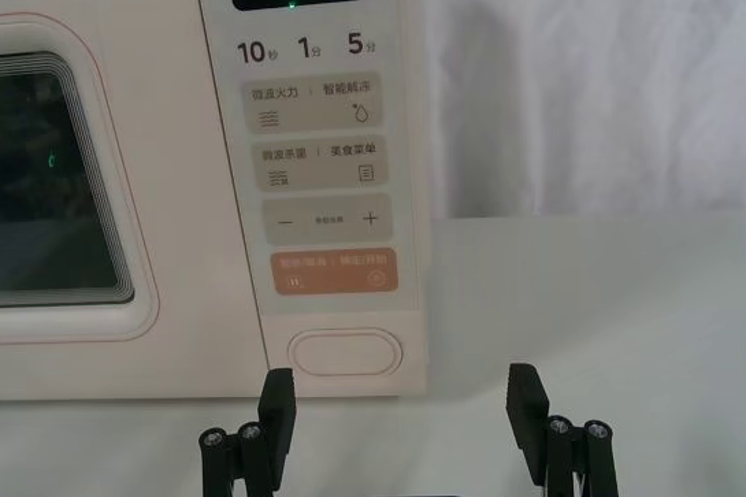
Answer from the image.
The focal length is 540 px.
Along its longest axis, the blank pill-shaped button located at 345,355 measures 5.7 centimeters.
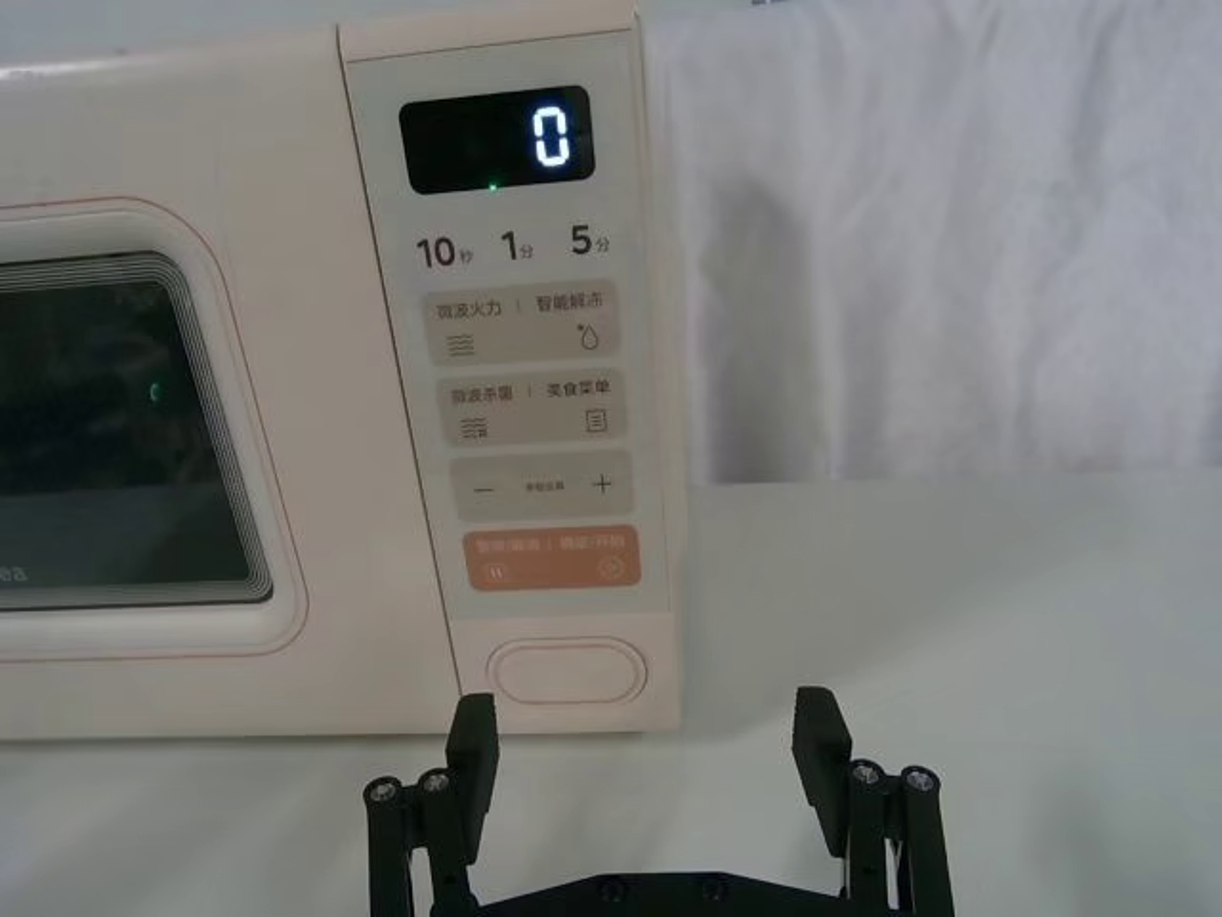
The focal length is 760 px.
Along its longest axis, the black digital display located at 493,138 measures 5.1 centimeters.
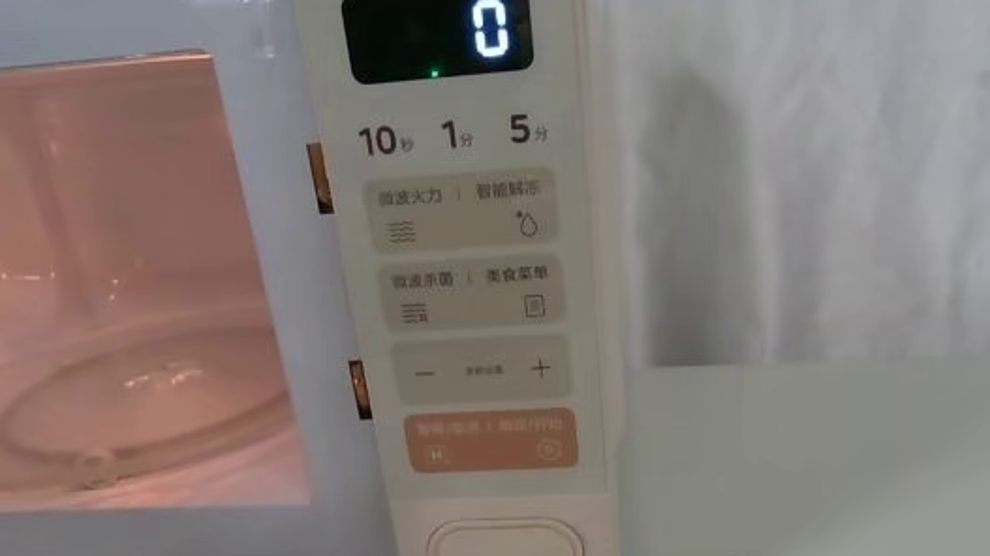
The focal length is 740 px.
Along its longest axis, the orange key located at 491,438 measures 5.9 centimeters.
